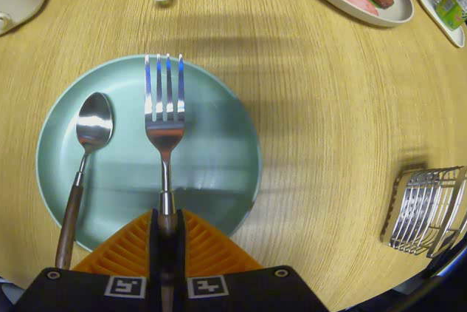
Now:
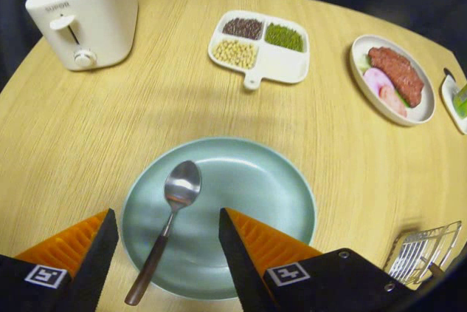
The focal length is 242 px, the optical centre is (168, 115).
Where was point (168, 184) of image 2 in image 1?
[79, 125]
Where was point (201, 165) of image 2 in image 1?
[110, 94]
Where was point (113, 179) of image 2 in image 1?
[37, 130]
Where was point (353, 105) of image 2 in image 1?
[301, 2]
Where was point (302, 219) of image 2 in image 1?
[246, 147]
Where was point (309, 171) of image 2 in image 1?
[252, 85]
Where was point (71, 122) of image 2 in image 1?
out of view
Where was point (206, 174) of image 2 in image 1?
[118, 104]
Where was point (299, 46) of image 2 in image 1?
out of view
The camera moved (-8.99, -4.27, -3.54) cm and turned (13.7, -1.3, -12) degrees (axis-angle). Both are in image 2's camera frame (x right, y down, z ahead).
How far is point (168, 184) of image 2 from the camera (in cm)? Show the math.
Match in image 1: (79, 125)
Lens distortion: too large to triangulate
Depth ≈ 26.3 cm
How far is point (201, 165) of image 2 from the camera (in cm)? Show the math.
Match in image 1: (110, 94)
Lens distortion: too large to triangulate
Depth ≈ 27.8 cm
